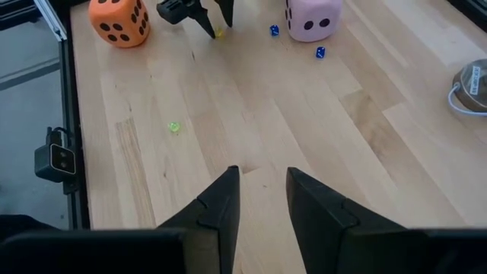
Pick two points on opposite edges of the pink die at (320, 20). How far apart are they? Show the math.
True size ≈ 8.7 cm
Opposite edges: (287, 20), (338, 20)
Apparent size = 338 - 287 = 51 px
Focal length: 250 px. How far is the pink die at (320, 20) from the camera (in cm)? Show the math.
Depth = focal length × true size / apparent size = 250 × 8.7 / 51 = 42.6 cm
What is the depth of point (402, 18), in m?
0.451
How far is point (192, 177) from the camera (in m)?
0.371
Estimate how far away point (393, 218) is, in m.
0.317
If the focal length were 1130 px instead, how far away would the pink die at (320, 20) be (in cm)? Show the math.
Depth = focal length × true size / apparent size = 1130 × 8.7 / 51 = 192.8 cm
